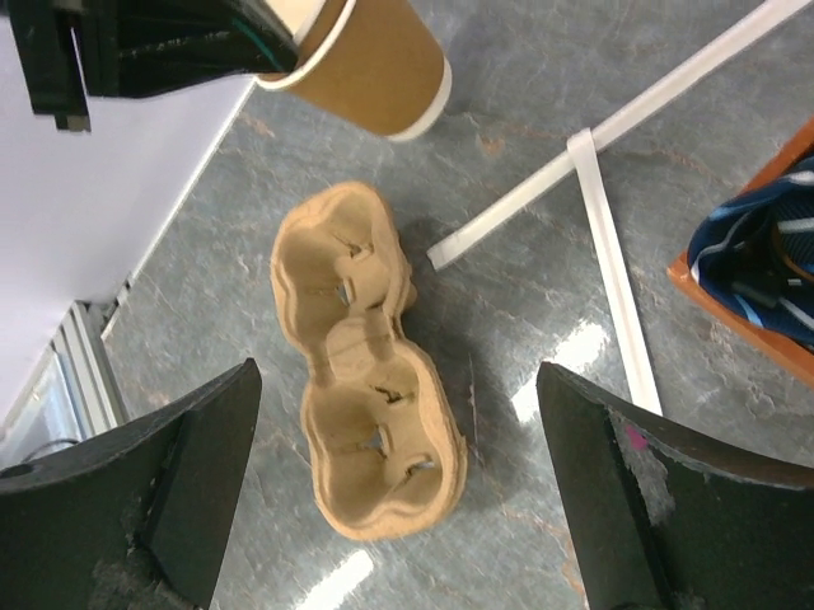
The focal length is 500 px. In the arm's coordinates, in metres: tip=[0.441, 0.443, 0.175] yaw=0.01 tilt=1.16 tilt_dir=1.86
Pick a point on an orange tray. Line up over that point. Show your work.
Orange tray: at (790, 355)
Spot straight below the gripper: (549, 391)
Offset right in the picture ≈ 0.106 m
Offset up in the picture ≈ 0.008 m
Picture right, in the arm's axes = (cos(yaw), sin(yaw)) = (cos(0.01), sin(0.01)) = (1.000, 0.010)
Picture up, in the arm's axes = (-sin(yaw), cos(yaw)) = (-0.010, 1.000)
Move = offset right × picture right + offset up × picture up = 0.106 × (1.000, 0.010) + 0.008 × (-0.010, 1.000) = (0.106, 0.009) m
New position = tip + move = (0.441, 0.443) + (0.106, 0.009) = (0.547, 0.452) m
Distance to move = √(0.106² + 0.009²) = 0.106 m
Lined up before moving (within 0.02 m)? 0.106 ≥ 0.02, so no
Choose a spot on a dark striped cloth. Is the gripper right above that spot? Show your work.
Dark striped cloth: at (751, 254)
Spot straight below the gripper: (549, 391)
Offset right in the picture ≈ 0.100 m
Offset up in the picture ≈ 0.050 m
Picture right, in the arm's axes = (cos(yaw), sin(yaw)) = (cos(0.01), sin(0.01)) = (1.000, 0.010)
Picture up, in the arm's axes = (-sin(yaw), cos(yaw)) = (-0.010, 1.000)
Move = offset right × picture right + offset up × picture up = 0.100 × (1.000, 0.010) + 0.050 × (-0.010, 1.000) = (0.100, 0.051) m
New position = tip + move = (0.441, 0.443) + (0.100, 0.051) = (0.541, 0.494) m
Distance to move = √(0.100² + 0.051²) = 0.112 m
Lined up (within 0.02 m)? 0.112 ≥ 0.02, so no
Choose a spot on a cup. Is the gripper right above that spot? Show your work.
Cup: at (374, 69)
Spot straight below the gripper: (549, 391)
Offset right in the picture ≈ -0.047 m
Offset up in the picture ≈ 0.158 m
Picture right, in the arm's axes = (cos(yaw), sin(yaw)) = (cos(0.01), sin(0.01)) = (1.000, 0.010)
Picture up, in the arm's axes = (-sin(yaw), cos(yaw)) = (-0.010, 1.000)
Move = offset right × picture right + offset up × picture up = -0.047 × (1.000, 0.010) + 0.158 × (-0.010, 1.000) = (-0.049, 0.158) m
New position = tip + move = (0.441, 0.443) + (-0.049, 0.158) = (0.392, 0.601) m
Distance to move = √((-0.049)² + 0.158²) = 0.165 m
Lined up (within 0.02 m)? 0.165 ≥ 0.02, so no
